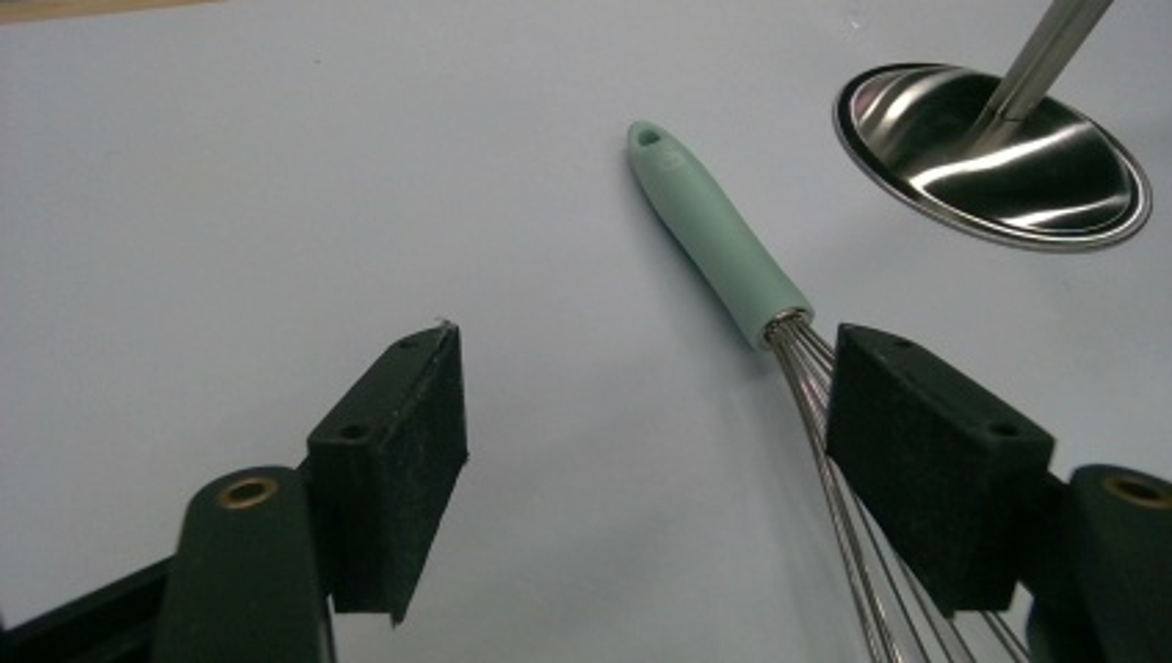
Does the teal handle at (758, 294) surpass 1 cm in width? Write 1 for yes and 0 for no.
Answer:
1
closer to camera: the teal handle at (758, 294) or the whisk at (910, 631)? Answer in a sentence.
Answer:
The whisk is closest.
